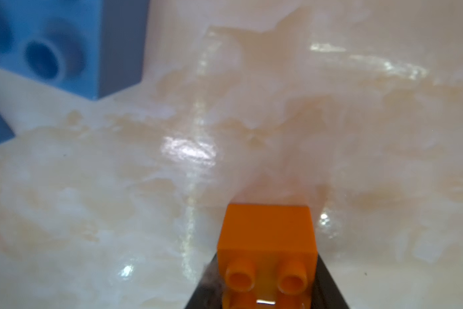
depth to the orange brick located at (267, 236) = 0.074m
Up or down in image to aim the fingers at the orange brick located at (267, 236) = Up
